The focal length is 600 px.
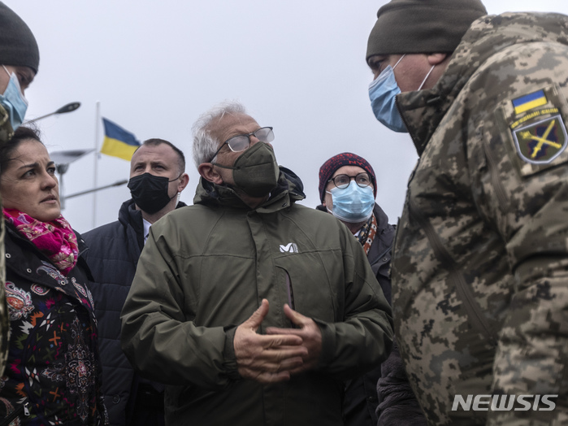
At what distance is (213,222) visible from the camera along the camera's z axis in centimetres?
334

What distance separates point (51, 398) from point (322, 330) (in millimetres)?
1383

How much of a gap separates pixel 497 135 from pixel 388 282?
106 inches

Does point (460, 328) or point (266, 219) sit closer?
point (460, 328)

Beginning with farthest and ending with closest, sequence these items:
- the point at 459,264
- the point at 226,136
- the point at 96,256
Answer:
the point at 96,256 > the point at 226,136 > the point at 459,264

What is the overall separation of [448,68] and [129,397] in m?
3.10

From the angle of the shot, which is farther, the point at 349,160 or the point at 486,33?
the point at 349,160

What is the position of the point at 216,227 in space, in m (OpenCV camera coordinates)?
(-0.37, 0.08, 3.31)

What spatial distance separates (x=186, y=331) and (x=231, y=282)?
1.23 feet

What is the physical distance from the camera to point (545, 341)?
1.59 metres

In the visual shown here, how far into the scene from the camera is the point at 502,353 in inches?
66.2

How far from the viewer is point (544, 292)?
1.60 m

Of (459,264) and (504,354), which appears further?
(459,264)

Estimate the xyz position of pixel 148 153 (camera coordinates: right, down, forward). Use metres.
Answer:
(-1.22, -0.53, 5.37)

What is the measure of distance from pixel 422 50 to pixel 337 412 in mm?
1839

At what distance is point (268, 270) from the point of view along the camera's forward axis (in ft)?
10.3

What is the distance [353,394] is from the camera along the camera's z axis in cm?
414

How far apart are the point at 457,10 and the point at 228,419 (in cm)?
217

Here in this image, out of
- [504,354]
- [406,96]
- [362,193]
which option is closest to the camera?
[504,354]

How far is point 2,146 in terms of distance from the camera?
11.9 ft

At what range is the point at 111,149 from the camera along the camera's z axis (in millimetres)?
19271

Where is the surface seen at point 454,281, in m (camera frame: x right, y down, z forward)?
(0.56, 0.23, 1.97)

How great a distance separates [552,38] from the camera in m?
2.02
